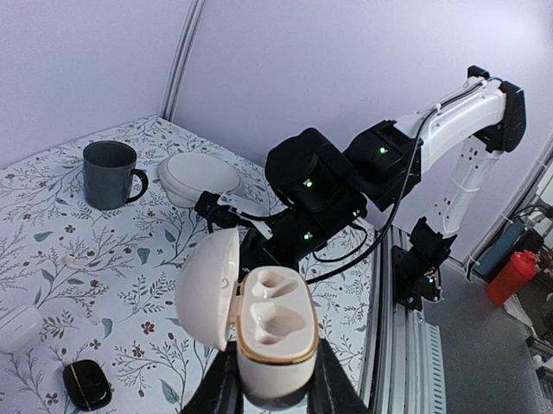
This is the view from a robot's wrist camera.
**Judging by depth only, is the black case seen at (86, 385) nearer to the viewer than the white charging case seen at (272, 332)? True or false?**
False

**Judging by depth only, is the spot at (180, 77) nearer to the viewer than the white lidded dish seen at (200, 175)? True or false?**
False

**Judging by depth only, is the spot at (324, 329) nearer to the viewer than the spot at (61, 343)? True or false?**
False

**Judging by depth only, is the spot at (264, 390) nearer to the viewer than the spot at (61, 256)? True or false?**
True

